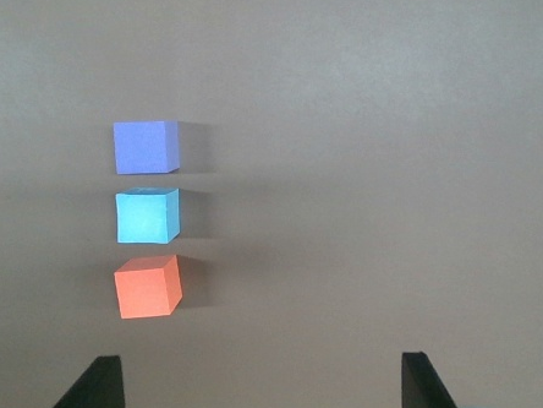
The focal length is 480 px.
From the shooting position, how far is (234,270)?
63.9cm

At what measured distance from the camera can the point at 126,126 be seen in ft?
1.80

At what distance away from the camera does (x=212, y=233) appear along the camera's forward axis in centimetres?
63.1

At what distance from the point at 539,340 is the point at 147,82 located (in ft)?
2.04

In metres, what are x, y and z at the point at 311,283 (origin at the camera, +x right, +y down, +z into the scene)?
(0.054, 0.106, 0.635)

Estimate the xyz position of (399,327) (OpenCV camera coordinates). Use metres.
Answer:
(0.174, 0.167, 0.638)

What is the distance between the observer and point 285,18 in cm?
57.3

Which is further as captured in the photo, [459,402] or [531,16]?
[459,402]

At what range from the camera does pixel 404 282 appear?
2.054 feet

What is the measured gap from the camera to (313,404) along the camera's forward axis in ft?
2.19

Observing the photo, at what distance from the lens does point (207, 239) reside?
63.3 centimetres

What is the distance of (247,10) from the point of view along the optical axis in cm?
57.4

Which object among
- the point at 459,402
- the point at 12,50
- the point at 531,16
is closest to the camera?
the point at 531,16

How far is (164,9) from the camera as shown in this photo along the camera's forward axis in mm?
581

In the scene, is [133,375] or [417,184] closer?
[417,184]

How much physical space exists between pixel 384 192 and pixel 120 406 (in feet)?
1.63

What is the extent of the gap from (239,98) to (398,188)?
0.23 meters

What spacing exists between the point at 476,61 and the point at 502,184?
0.521ft

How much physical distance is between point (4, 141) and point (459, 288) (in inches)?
24.76

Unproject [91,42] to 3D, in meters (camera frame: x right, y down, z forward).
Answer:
(-0.225, -0.203, 0.595)

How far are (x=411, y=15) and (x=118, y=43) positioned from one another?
36.5cm

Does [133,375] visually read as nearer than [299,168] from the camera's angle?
No

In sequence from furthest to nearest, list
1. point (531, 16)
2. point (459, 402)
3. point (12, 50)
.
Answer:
point (459, 402) > point (12, 50) > point (531, 16)
